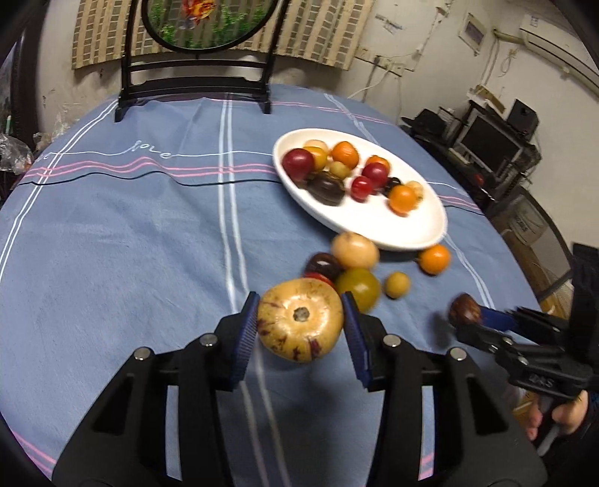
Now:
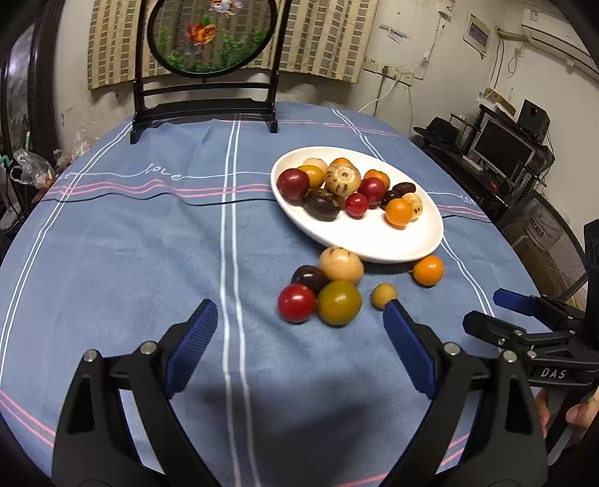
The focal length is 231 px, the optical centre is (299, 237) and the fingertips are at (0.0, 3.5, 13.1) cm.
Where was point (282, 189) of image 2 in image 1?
[288, 170]
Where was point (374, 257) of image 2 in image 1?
[386, 244]
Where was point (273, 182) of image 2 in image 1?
[277, 162]
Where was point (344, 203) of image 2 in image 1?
[350, 187]
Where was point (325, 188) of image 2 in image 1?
[329, 171]
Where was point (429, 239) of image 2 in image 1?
[433, 228]
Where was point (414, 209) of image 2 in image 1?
[416, 197]
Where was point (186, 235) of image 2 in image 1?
[182, 218]
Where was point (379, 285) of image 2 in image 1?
[392, 274]
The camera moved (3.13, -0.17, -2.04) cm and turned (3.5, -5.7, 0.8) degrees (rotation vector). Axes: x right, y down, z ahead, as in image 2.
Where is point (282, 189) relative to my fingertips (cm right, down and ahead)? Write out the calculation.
Match in image 1: (288, 170)
Lens distortion: small
Without the rotation = (288, 170) rotated by (-3.5, 5.7, -0.8) degrees = (310, 185)
Disparity in x = 310 - 282 = 28 px
Pixels from centre = 310 - 299 = 11 px
Depth = (focal length · move right - pixels from centre · move ahead) / disparity = (231 · 3.13 - 11 · (-2.04)) / 28 = (723.03 - (-22.44)) / 28 = 745.47 / 28 = 26.6 cm
Right of the camera = (x - centre x) · depth / focal length = (282 - 299) · 26.6 / 231 = -2.0 cm
Down from the camera = (y - centre y) · depth / focal length = (189 - 237) · 26.6 / 231 = -5.5 cm
Offset = (right, down, depth) - fingertips = (-2.0, -5.5, 26.6) - (0.0, 3.5, 13.1) = (-2.0, -9.0, 13.5) cm
Between the fingers? no
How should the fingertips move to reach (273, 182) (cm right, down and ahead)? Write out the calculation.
Match in image 1: (277, 162)
Lens distortion: small
Without the rotation = (277, 162) rotated by (-3.5, 5.7, -0.8) degrees = (299, 178)
Disparity in x = 299 - 273 = 26 px
Pixels from centre = 299 - 299 = 0 px
Depth = (focal length · move right - pixels from centre · move ahead) / disparity = (231 · 3.13 - 0 · (-2.04)) / 26 = (723.03 - 0) / 26 = 723.03 / 26 = 27.8 cm
Right of the camera ≈ -3.2 cm
Down from the camera ≈ -6.8 cm
Offset = (right, down, depth) - fingertips = (-3.2, -6.8, 27.8) - (0.0, 3.5, 13.1) = (-3.2, -10.3, 14.7) cm
Between the fingers? no
